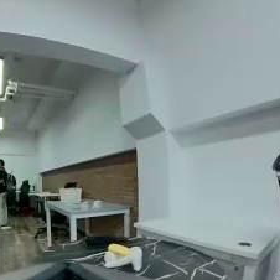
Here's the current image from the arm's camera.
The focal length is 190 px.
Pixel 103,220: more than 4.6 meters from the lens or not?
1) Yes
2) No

2

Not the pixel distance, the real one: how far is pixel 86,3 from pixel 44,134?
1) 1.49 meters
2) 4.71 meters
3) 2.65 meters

2

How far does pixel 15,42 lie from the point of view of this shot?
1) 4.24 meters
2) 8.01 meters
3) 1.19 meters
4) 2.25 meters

3

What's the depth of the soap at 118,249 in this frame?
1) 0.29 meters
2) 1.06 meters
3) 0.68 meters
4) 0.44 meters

3

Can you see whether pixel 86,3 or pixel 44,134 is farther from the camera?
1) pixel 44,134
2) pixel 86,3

1

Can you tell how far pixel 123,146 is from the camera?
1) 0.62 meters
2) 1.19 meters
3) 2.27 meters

3

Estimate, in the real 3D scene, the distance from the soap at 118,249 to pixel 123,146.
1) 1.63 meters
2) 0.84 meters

1

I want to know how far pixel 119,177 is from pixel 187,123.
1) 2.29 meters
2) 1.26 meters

2

